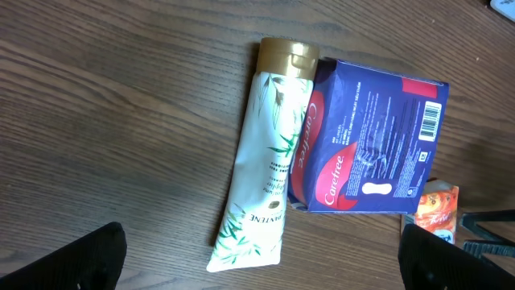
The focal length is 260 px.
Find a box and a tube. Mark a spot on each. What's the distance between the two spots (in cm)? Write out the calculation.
Box: at (360, 167), depth ~ 21.0 cm
Tube: at (249, 238), depth ~ 22.8 cm
Difference across the image ~ 10.9 cm
Depth difference = 22.8 - 21.0 = 1.8 cm
Straight-line distance = sqrt(difference across the image**2 + depth difference**2) = sqrt(10.9**2 + 1.8**2) = 11.0 cm
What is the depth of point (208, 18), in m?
0.214
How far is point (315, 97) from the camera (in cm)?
20.1
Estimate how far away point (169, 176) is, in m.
0.233
